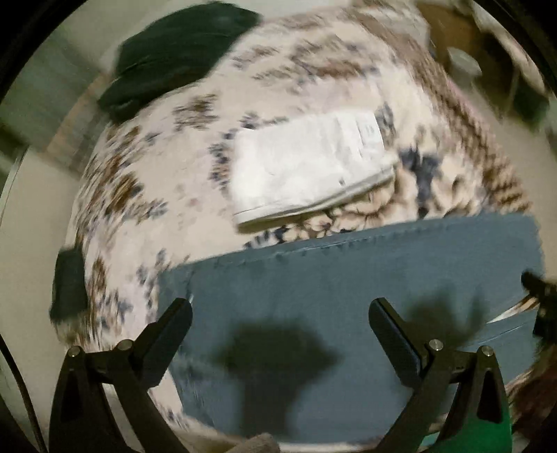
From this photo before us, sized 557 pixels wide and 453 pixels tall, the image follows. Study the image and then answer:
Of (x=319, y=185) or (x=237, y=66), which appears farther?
(x=237, y=66)

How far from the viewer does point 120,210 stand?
524 mm

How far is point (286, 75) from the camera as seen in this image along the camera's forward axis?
1.662 feet

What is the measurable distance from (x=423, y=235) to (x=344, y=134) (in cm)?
22.0

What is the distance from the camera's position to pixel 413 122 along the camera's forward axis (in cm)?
34.9

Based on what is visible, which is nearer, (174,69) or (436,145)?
(436,145)

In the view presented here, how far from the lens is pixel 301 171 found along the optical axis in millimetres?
338

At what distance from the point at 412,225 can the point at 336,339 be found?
0.705 ft

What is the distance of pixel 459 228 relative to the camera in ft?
0.880

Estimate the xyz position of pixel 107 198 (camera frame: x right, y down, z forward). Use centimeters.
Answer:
(-62.3, -13.4, 58.1)

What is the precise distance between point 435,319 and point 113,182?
0.984m

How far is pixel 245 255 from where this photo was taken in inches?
14.03

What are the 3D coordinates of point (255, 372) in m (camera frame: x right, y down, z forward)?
(-0.040, 0.226, 0.296)

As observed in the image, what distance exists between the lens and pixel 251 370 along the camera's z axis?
29.8cm

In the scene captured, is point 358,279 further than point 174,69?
No

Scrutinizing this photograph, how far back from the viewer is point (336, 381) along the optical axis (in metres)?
0.260

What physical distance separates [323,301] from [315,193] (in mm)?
165

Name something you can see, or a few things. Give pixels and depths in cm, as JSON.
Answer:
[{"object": "cream floral bedspread", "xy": [167, 146], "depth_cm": 54.0}]
